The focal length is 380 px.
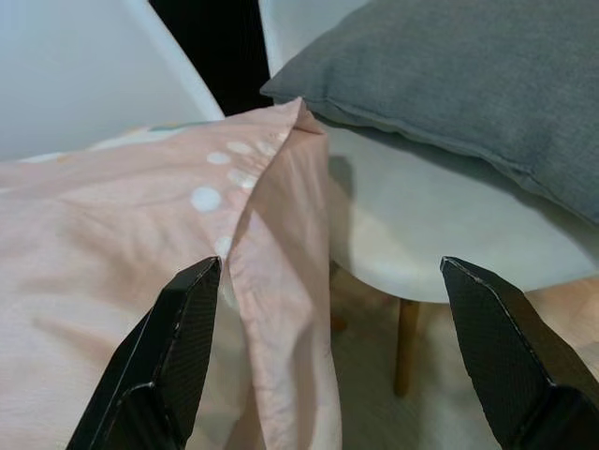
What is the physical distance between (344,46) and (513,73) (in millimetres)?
153

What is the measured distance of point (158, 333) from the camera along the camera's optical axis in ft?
0.251

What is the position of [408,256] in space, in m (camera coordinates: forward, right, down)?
(0.334, 0.096, 0.032)

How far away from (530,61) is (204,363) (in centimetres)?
31.5

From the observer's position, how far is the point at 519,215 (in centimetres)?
29.9

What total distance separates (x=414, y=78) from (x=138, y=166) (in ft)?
0.814

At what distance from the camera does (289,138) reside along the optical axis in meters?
0.242

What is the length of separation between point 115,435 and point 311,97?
36.3 cm

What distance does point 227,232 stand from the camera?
0.544 feet

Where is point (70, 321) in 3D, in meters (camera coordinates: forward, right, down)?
(0.120, -0.073, 0.032)

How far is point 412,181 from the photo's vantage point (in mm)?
351

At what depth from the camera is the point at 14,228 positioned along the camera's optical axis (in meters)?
0.159

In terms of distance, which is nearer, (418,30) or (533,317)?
(533,317)

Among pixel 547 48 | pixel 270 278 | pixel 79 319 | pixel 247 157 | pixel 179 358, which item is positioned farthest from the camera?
pixel 547 48

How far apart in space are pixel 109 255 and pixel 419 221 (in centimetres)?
26.7

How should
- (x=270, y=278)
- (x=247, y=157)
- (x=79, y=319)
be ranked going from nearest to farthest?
(x=79, y=319) < (x=270, y=278) < (x=247, y=157)

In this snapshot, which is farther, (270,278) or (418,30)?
(418,30)

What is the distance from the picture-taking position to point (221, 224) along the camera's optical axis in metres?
0.168

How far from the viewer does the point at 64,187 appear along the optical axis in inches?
7.49

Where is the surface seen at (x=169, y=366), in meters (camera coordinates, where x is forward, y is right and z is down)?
(0.075, -0.026, 0.029)

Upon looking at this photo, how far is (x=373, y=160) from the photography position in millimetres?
371

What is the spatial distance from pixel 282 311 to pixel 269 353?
0.056ft

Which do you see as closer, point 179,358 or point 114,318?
point 179,358
